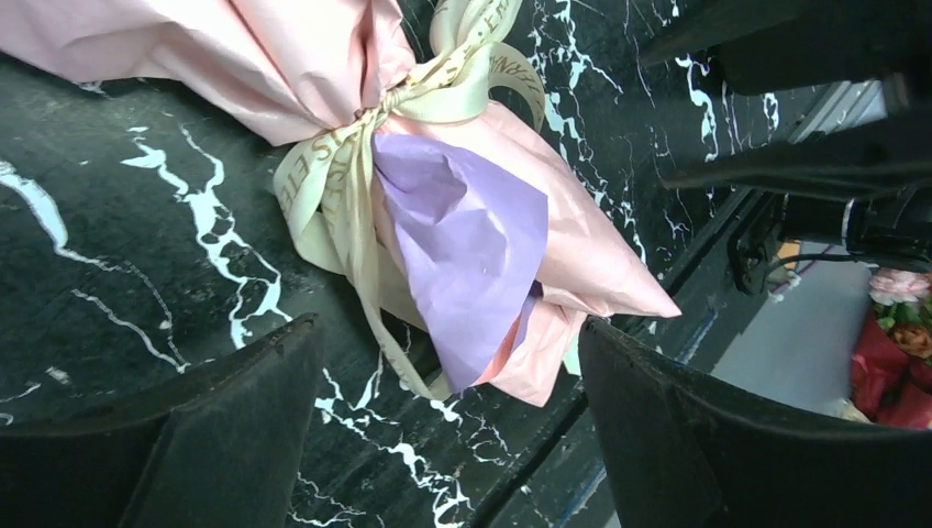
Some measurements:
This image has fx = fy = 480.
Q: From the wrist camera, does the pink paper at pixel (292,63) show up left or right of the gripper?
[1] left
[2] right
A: 1
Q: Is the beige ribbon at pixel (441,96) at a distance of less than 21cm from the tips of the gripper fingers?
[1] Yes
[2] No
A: 1
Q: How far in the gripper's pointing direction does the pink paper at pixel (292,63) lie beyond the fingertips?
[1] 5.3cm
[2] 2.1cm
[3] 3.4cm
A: 1
